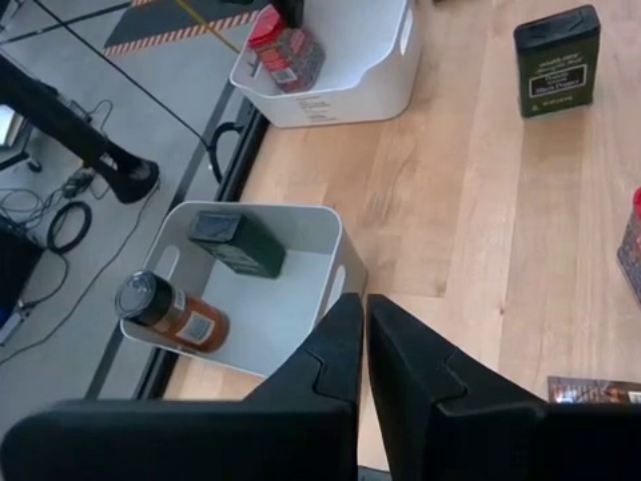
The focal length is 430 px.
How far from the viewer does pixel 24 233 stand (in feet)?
7.206

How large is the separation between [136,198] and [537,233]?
1992 millimetres

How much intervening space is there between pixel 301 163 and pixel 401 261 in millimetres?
180

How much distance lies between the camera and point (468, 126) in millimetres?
425

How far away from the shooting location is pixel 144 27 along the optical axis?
289.7 centimetres

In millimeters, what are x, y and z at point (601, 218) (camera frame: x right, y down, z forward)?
(218, -17, 333)

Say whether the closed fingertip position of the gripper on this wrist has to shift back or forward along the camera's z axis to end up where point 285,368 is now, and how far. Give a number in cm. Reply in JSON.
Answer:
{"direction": "back", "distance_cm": 4.2}

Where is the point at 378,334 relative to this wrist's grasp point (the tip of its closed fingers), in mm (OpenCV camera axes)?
(1, -1, -22)

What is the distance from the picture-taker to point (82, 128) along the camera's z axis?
182.1 cm

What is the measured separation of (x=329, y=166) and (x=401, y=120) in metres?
0.091

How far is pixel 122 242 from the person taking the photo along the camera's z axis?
1.931 meters

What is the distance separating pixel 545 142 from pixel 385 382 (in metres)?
0.371

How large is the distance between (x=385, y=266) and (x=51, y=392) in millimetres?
1812

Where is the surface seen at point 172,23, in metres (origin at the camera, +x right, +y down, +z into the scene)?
(-0.937, -1.378, 2.744)

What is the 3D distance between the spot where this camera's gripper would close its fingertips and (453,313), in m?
0.258

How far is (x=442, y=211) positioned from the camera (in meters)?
0.393

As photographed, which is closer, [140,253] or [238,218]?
[238,218]

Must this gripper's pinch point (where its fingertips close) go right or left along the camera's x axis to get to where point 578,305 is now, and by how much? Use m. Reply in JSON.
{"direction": "right", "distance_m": 0.177}

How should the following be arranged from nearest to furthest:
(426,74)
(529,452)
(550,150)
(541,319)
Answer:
(529,452)
(541,319)
(550,150)
(426,74)

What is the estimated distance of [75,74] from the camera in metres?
3.028

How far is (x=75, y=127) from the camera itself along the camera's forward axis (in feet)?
5.896

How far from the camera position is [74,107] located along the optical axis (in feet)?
9.015

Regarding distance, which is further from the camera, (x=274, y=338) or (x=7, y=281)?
(x=7, y=281)

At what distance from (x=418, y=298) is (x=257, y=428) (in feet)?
1.127

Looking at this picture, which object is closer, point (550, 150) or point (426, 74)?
point (550, 150)

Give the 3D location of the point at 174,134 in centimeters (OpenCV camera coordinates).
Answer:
(-73.1, -53.0, 216.5)

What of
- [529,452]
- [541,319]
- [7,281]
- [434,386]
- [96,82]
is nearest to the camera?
[529,452]
